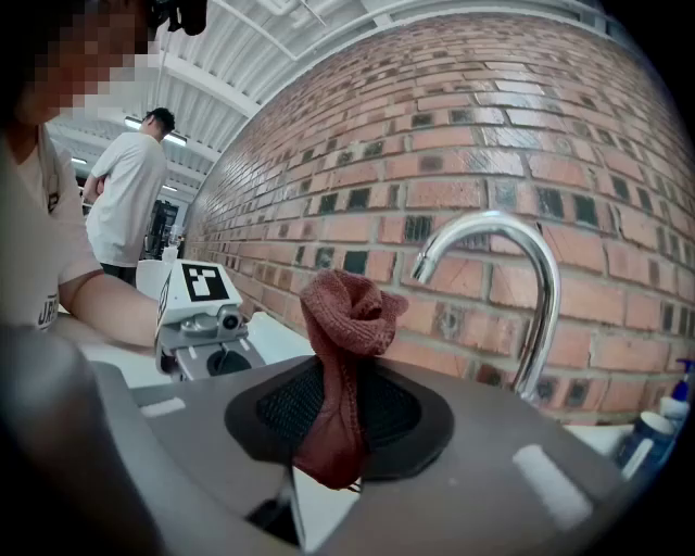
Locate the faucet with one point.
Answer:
(550, 288)

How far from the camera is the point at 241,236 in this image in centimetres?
58.8

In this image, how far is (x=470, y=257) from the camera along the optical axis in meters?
0.187

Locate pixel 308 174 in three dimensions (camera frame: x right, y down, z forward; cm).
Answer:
(-10.1, -27.2, 39.7)

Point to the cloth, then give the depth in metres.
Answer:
(343,357), 0.094 metres

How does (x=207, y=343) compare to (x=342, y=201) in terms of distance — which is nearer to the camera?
(x=207, y=343)

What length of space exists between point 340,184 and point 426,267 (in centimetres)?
28.4

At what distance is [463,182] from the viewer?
19.8 centimetres

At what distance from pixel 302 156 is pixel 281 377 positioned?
56.3cm

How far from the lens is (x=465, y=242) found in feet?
0.631

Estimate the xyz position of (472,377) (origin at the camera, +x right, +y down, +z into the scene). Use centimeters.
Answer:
(16.5, 13.4, 16.2)

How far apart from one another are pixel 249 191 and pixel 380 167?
2.101ft

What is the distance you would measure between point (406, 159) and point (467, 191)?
126mm

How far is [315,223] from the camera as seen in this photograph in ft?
1.159

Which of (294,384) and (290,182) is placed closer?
(294,384)

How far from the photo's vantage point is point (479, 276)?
0.586 feet

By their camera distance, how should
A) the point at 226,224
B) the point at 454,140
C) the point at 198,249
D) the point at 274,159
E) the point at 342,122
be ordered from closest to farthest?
the point at 454,140, the point at 342,122, the point at 274,159, the point at 226,224, the point at 198,249

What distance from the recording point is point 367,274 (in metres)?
0.268

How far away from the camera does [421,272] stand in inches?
5.37
